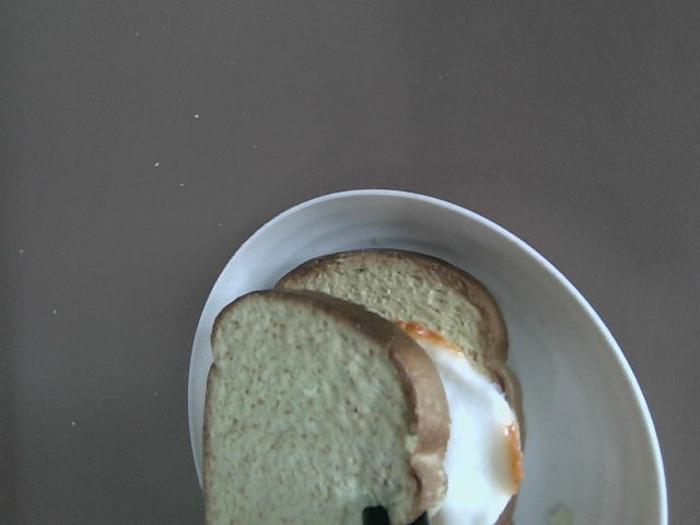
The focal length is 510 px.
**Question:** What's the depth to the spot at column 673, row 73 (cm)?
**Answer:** 16.0

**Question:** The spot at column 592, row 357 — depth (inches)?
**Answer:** 6.4

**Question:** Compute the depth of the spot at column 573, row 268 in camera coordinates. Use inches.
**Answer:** 7.0

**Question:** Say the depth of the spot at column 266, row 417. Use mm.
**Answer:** 166

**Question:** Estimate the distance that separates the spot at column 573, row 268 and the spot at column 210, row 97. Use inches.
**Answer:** 7.9

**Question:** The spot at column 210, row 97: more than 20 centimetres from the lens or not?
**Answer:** Yes

